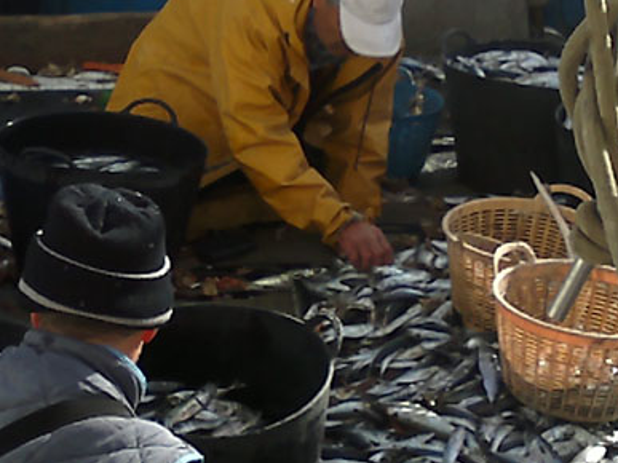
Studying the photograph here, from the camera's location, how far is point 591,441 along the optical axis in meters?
4.81

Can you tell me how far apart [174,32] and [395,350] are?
6.12 feet

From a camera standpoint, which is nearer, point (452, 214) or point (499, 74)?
point (452, 214)

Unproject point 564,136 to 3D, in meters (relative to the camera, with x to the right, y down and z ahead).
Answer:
(1.11, -0.41, 6.39)

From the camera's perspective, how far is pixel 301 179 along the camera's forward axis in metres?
5.95

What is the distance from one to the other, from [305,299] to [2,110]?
2.81 metres

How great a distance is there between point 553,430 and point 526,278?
639 millimetres

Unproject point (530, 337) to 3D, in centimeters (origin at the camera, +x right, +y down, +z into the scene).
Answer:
(74, 36, 486)

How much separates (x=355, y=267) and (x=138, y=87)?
1.30 m

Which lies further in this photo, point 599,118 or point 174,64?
point 174,64

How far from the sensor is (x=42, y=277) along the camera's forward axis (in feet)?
8.82

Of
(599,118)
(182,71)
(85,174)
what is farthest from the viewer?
(182,71)

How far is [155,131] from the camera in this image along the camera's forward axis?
6076mm

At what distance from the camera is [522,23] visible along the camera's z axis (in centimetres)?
873

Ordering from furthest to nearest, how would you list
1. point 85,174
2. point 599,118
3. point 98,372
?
point 85,174, point 98,372, point 599,118

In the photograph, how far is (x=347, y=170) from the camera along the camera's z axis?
256 inches

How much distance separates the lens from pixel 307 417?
154 inches

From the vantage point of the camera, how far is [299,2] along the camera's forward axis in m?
5.87

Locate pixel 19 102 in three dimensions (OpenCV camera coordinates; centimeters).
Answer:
(-161, -72, 807)

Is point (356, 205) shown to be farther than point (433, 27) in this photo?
No

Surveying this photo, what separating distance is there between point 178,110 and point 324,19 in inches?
35.2

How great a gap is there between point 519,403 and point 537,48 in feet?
9.20

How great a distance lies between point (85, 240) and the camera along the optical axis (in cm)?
269
